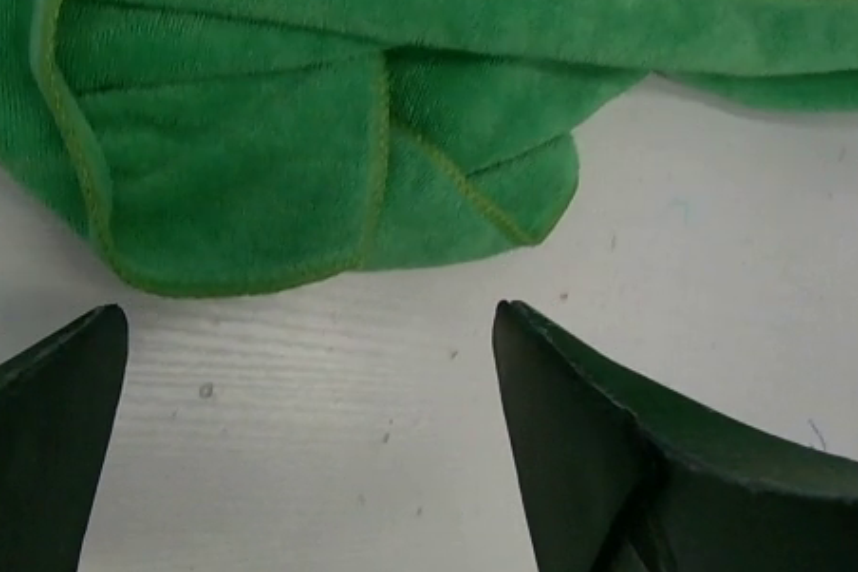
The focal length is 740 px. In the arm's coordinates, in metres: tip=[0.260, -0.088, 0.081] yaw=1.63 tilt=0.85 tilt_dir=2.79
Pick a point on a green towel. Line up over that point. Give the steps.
Green towel: at (308, 56)
Spot straight below the gripper: (230, 263)
Error right in the image ≈ 0.019 m
Error up in the image ≈ 0.056 m
Image right, in the arm's axes = (cos(yaw), sin(yaw)) = (cos(1.63), sin(1.63)) = (-0.059, 0.998)
Image up, in the arm's axes = (-sin(yaw), cos(yaw)) = (-0.998, -0.059)
Move = error right × image right + error up × image up = 0.019 × (-0.059, 0.998) + 0.056 × (-0.998, -0.059) = (-0.057, 0.016) m
New position = tip + move = (0.260, -0.088) + (-0.057, 0.016) = (0.203, -0.072) m
Length of the move = √((-0.057)² + 0.016²) = 0.059 m
Lined up already (within 0.02 m)? 0.059 ≥ 0.02, so no
